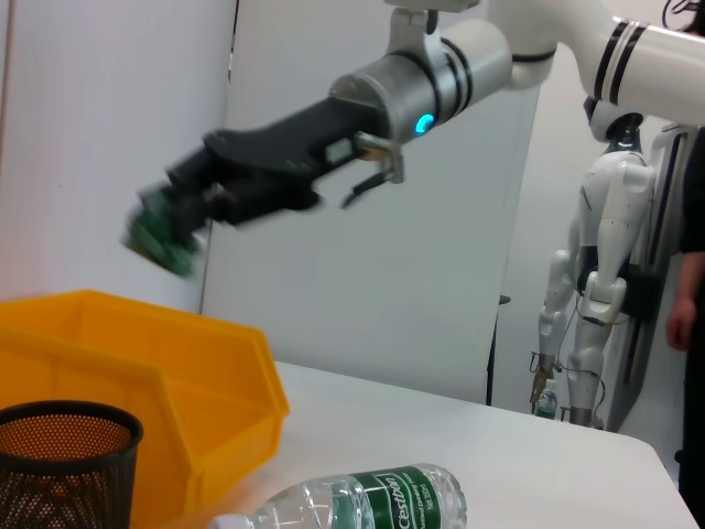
* **pixel (47, 53) distance from lens:** 550 mm
* **pixel (680, 191) distance to camera:** 1885 mm
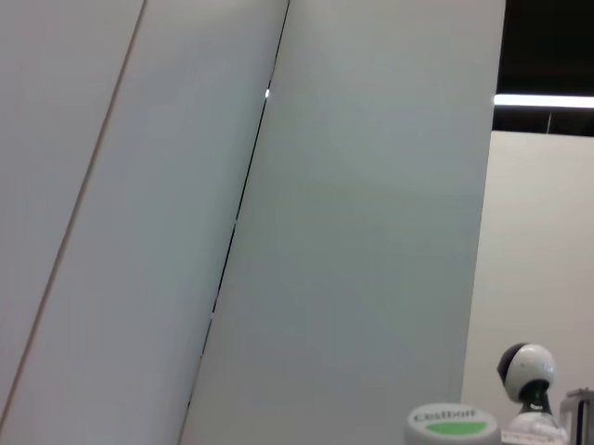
* **pixel (298, 200) distance from lens:** 950 mm
* **pixel (113, 244) distance to camera:** 634 mm
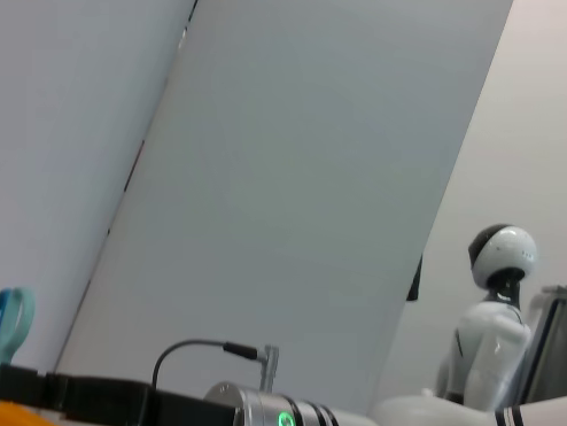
* **pixel (119, 16) distance from lens:** 761 mm
* **pixel (52, 258) distance to camera:** 797 mm
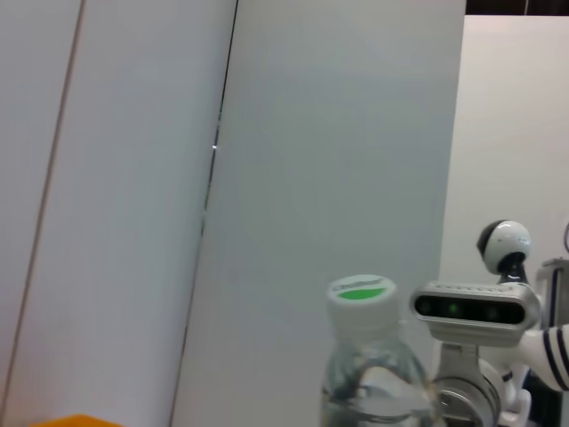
* **pixel (211, 298) distance from lens:** 906 mm
* **pixel (555, 270) distance to camera:** 1910 mm
